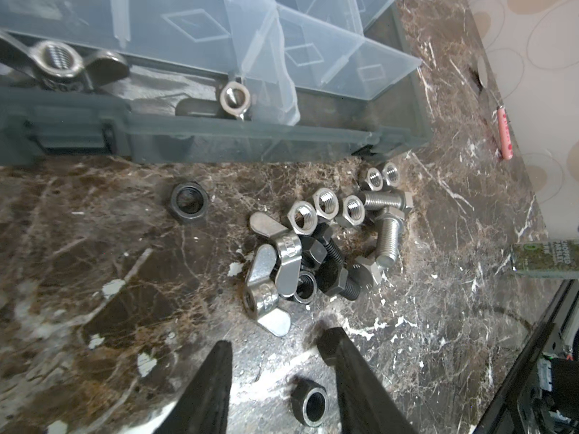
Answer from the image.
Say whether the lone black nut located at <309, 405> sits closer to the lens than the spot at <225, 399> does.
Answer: no
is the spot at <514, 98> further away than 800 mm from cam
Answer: no
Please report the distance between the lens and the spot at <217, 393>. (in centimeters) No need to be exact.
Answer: 7 cm
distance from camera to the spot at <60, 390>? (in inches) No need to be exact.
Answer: 4 in
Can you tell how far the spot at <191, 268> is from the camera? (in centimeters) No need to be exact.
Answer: 14 cm
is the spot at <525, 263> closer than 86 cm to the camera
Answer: yes
